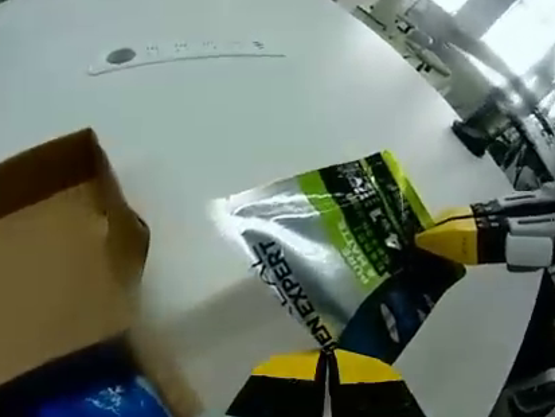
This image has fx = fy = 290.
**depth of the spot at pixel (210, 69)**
12.8 in from the camera.

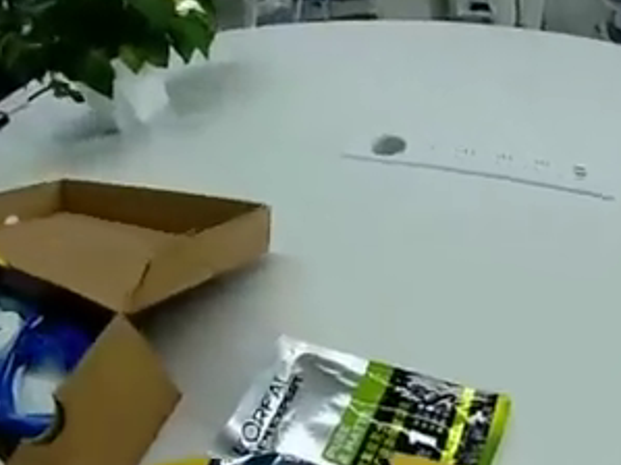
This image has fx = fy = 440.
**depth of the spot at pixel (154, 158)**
22.4 in from the camera.

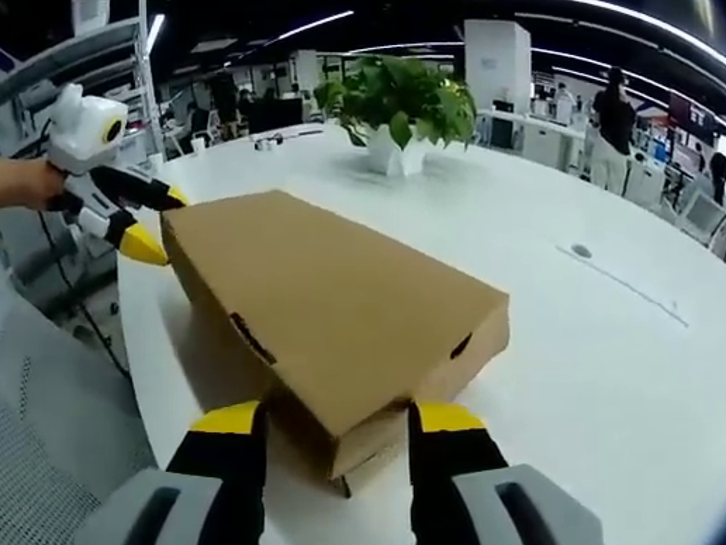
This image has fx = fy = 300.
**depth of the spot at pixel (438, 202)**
21.6 in from the camera.

